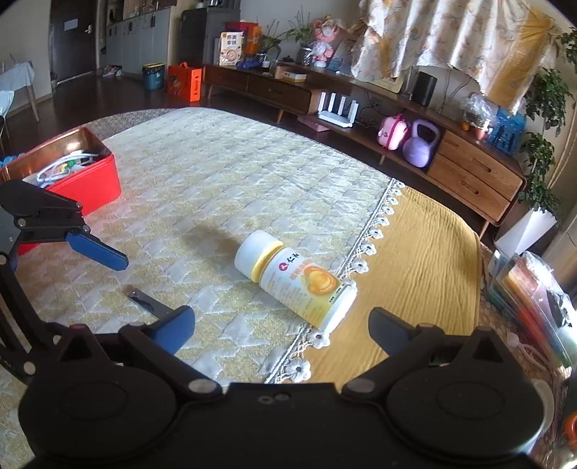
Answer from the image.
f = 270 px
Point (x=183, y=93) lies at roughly 2046 mm from the camera.
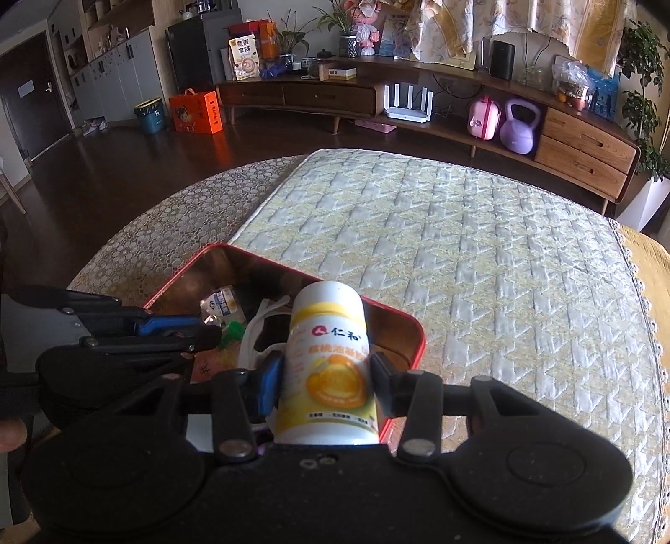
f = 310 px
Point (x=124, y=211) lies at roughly 1394 mm from the camera.
